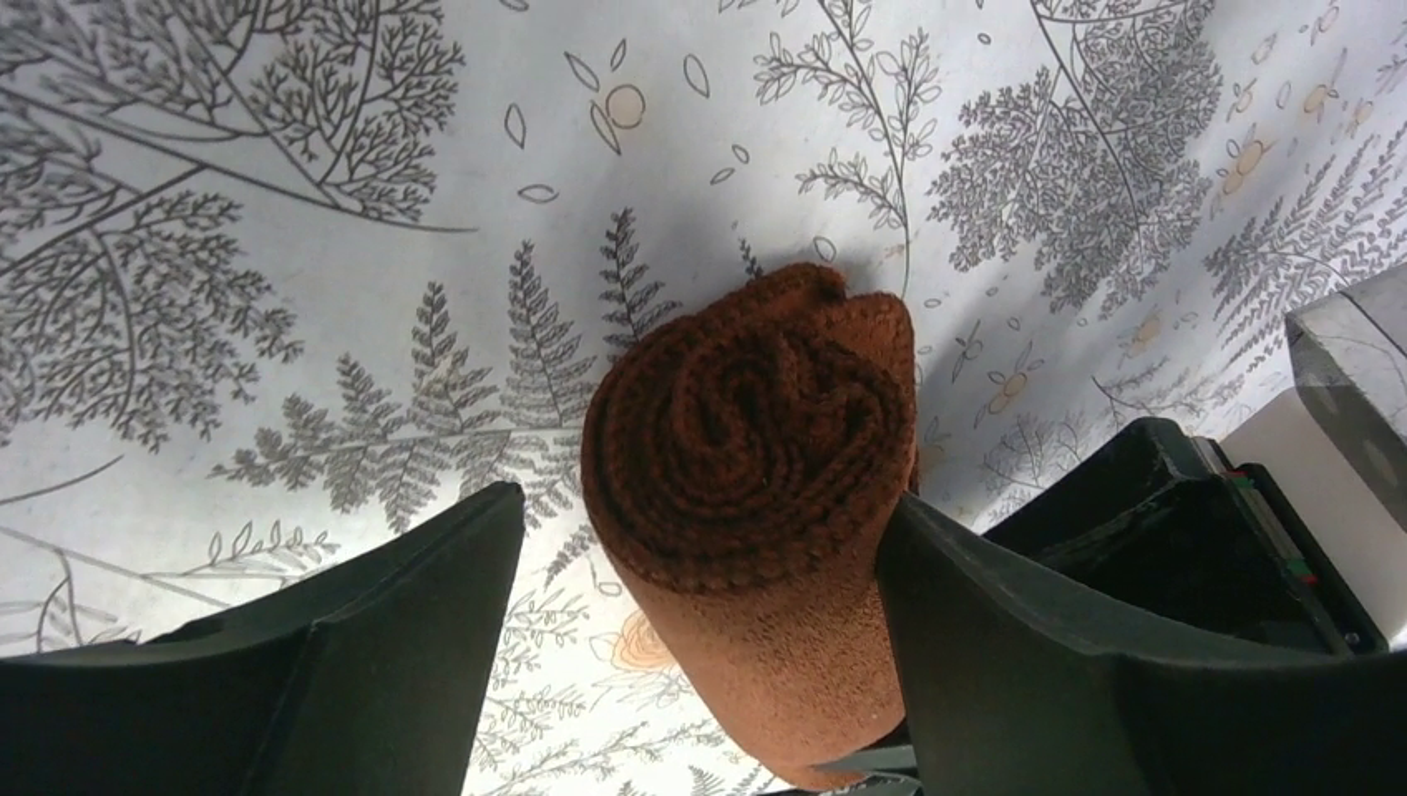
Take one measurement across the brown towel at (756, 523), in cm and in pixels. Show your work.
Physical size ≈ 5.7 cm
Opposite edges: (591, 516), (881, 529)
Size in pixels = sqrt((881 - 591)^2 + (529 - 516)^2) = 290 px
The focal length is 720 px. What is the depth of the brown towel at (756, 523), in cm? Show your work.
Depth = focal length * physical size / size in pixels = 720 * 5.7 / 290 = 14.2 cm
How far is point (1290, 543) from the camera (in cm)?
16.4
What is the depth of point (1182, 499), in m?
0.175
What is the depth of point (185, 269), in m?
0.109
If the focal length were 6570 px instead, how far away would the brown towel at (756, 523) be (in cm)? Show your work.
Depth = focal length * physical size / size in pixels = 6570 * 5.7 / 290 = 129.1 cm
